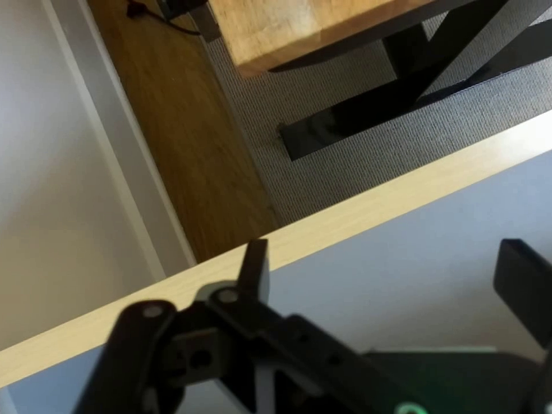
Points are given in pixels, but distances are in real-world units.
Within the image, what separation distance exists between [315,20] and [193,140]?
0.846 meters

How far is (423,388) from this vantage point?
79 mm

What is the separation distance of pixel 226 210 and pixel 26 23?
0.553 meters

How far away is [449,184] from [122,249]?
27.19 inches

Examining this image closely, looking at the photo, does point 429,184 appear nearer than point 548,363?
No

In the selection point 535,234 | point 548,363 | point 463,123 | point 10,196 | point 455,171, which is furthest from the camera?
point 463,123

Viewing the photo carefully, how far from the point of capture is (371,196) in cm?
23.7

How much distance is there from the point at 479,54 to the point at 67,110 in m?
0.725

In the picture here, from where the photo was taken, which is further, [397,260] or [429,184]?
[397,260]

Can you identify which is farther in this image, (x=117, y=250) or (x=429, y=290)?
(x=117, y=250)

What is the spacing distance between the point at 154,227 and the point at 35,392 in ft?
2.071

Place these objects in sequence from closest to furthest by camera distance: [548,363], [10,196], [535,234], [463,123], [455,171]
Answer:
[548,363], [455,171], [535,234], [10,196], [463,123]

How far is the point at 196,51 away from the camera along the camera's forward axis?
1.097 m

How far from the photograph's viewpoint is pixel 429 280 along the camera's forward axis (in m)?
0.410

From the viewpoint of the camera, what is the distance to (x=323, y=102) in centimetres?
93.6

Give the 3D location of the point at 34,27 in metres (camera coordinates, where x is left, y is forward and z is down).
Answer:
(0.465, 0.843, -0.346)

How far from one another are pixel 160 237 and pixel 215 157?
25.0 centimetres

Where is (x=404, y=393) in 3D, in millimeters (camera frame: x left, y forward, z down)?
(-22, 71, 32)

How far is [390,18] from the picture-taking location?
29.6 cm

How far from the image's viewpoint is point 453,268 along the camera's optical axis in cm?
40.7

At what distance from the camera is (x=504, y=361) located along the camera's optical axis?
3.54 inches

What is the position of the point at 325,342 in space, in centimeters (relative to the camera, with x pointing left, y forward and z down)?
(-1.1, 8.9, 2.9)

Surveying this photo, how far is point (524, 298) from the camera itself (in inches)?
5.34
